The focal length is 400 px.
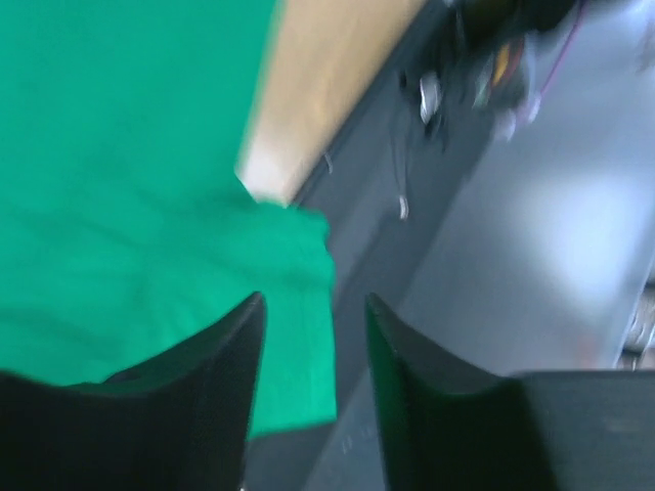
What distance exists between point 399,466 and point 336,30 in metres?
0.29

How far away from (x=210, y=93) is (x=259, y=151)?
1.80 inches

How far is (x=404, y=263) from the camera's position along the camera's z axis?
1.095 ft

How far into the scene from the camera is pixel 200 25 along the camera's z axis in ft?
0.78

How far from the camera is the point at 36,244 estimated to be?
0.20 meters

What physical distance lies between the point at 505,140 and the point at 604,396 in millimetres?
409

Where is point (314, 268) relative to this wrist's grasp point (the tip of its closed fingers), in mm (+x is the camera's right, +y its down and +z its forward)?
(-4, -6, 132)

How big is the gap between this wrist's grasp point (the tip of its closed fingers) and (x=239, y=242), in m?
0.12

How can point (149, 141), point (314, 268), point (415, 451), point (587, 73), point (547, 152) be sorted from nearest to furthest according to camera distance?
point (415, 451)
point (149, 141)
point (314, 268)
point (547, 152)
point (587, 73)

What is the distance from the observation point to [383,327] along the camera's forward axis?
0.11 metres

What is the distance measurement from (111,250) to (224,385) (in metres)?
0.16

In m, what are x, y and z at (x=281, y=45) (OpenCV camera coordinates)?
(-0.032, -0.138, 0.267)

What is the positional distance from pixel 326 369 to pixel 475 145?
0.795 ft

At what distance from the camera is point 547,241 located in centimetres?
44.0

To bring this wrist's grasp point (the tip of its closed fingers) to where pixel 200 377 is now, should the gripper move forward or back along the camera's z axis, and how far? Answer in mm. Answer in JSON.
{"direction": "back", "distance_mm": 70}

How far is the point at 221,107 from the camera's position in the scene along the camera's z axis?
0.25m

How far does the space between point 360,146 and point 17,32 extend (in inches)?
8.25

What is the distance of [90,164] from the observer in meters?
0.21

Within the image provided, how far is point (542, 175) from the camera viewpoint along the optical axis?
429mm

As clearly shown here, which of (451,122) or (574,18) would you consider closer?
(574,18)

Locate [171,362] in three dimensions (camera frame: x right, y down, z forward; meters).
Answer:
(-0.033, 0.023, 0.083)

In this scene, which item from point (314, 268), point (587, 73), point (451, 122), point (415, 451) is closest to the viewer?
point (415, 451)

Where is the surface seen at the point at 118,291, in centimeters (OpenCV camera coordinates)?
(-11.9, 2.3, 22.3)

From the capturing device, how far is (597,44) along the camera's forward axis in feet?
1.54

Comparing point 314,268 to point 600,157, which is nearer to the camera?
point 314,268

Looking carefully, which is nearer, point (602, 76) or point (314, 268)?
point (314, 268)

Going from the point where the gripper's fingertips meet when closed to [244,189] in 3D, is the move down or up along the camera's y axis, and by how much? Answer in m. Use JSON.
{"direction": "up", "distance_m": 0.057}
